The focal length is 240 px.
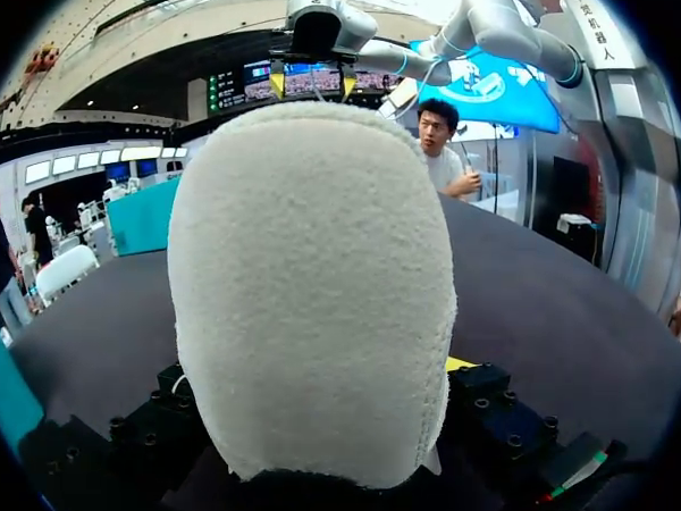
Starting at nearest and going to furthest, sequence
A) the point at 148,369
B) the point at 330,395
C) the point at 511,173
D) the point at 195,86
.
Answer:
the point at 330,395
the point at 148,369
the point at 511,173
the point at 195,86

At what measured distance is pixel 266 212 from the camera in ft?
0.129

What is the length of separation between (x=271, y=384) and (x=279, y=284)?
19 mm

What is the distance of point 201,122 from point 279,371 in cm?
780.3

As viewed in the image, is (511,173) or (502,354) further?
(511,173)

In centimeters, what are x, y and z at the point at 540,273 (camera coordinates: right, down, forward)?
(24.5, 2.0, 21.8)

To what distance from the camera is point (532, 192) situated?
128.9 cm

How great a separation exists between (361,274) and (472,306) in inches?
7.27

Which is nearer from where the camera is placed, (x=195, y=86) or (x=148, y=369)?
(x=148, y=369)

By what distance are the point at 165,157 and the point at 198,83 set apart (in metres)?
2.464

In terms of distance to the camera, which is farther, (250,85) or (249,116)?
(250,85)

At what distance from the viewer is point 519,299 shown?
17.9 cm

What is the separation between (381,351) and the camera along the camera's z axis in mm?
41

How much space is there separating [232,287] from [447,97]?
1.805m

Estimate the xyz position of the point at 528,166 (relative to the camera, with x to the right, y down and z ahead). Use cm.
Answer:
(138.9, -66.6, 128.1)

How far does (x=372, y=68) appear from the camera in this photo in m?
0.503

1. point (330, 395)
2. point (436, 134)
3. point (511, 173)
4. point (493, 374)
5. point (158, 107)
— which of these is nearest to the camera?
point (330, 395)

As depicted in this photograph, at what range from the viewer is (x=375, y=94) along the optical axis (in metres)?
5.315

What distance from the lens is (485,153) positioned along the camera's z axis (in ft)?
9.724

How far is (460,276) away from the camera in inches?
9.21

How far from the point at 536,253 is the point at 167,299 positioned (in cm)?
49.6

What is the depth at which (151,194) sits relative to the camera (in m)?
0.362

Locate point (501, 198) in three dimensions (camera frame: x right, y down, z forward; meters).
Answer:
(1.458, -0.526, 1.785)
